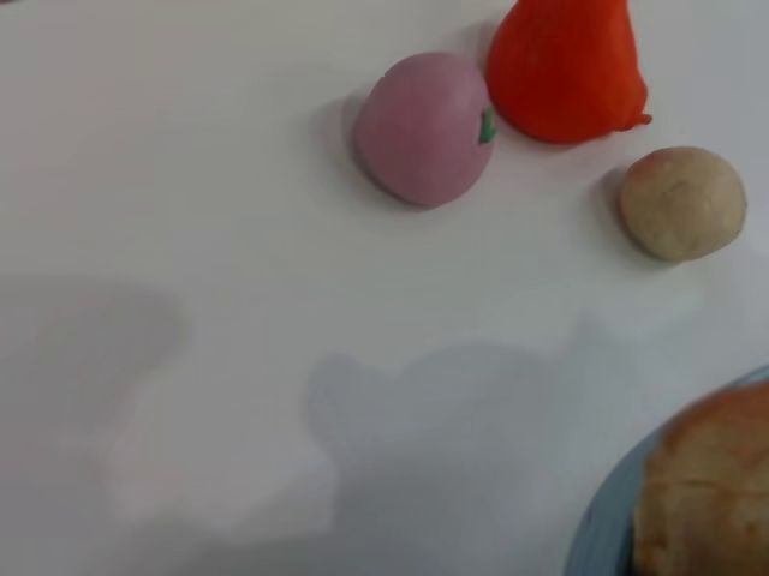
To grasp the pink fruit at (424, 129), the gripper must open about 61 mm.
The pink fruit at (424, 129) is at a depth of 304 mm.
